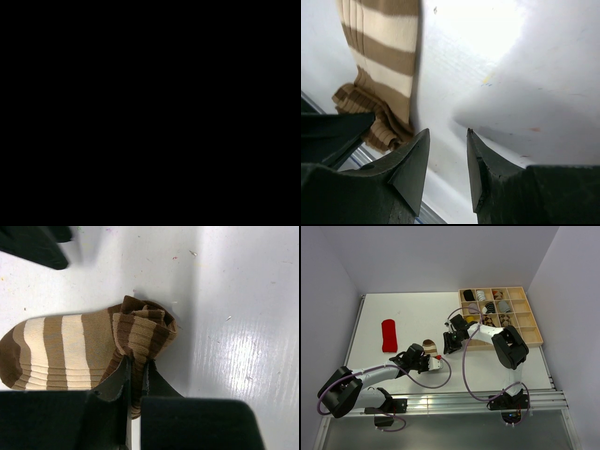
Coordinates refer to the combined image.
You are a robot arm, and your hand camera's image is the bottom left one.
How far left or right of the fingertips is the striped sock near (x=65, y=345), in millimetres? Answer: My estimate is 74 millimetres left.
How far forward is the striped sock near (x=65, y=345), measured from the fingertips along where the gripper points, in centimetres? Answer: 2.4 centimetres forward.
